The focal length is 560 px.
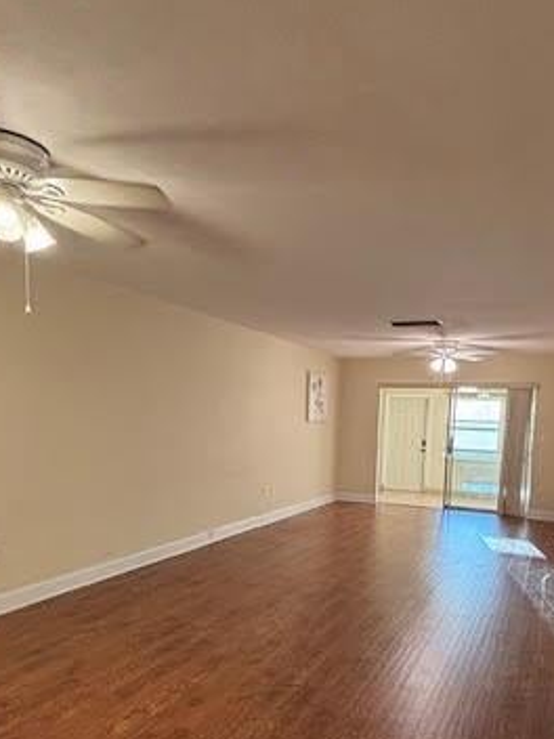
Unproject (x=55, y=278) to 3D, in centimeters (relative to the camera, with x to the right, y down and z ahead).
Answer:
(-145, -54, 413)

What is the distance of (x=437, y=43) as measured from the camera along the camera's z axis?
5.00 ft

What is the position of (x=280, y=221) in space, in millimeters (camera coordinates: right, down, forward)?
(37, -655, 2851)

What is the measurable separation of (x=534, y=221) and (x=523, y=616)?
8.21 ft

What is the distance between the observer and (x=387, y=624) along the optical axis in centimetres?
327

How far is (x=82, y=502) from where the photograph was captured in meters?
4.22

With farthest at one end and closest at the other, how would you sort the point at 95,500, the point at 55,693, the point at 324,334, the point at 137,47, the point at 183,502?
the point at 324,334, the point at 183,502, the point at 95,500, the point at 55,693, the point at 137,47

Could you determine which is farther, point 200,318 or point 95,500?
point 200,318

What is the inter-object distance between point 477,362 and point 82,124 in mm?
6334

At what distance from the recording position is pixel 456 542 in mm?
5495

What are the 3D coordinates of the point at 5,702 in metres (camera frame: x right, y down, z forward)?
(-1.23, 1.52, 2.42)

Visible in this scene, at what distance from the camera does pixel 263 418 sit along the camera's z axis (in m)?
6.40

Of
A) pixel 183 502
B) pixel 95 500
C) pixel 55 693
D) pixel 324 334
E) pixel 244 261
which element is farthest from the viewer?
pixel 324 334

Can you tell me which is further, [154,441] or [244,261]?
[154,441]

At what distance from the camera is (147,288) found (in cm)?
458

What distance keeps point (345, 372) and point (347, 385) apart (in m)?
0.19

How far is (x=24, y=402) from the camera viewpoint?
3.86 metres

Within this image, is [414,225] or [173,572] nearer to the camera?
[414,225]

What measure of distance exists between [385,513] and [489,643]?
4.19 meters

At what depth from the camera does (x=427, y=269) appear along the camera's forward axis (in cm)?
350

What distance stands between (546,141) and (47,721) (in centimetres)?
293

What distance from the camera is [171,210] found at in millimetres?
2806

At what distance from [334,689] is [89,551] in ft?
8.06
